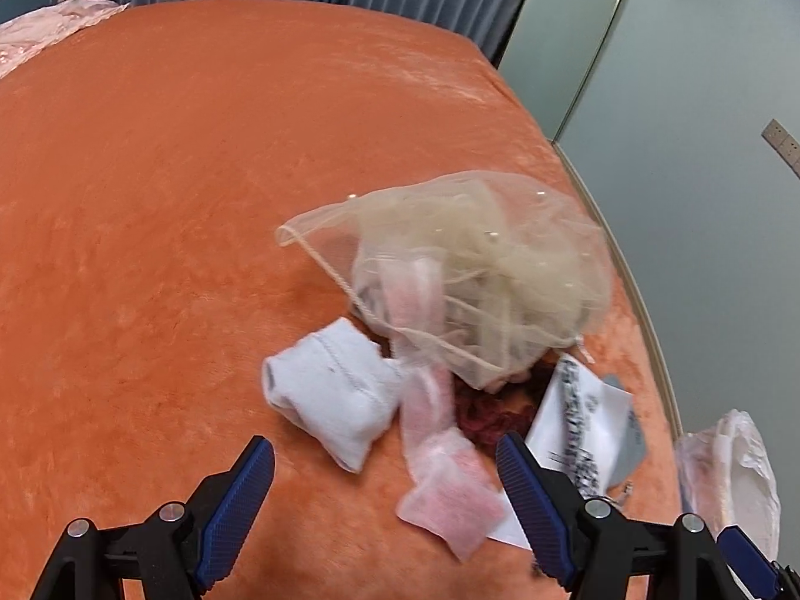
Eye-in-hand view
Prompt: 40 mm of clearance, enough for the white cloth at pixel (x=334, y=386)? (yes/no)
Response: No

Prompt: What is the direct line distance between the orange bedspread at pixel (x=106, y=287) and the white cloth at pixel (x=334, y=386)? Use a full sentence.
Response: distance from the orange bedspread at pixel (x=106, y=287) to the white cloth at pixel (x=334, y=386) is roughly 173 mm

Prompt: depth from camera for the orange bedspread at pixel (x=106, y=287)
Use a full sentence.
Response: The distance between the camera and the orange bedspread at pixel (x=106, y=287) comes out to 185 mm.

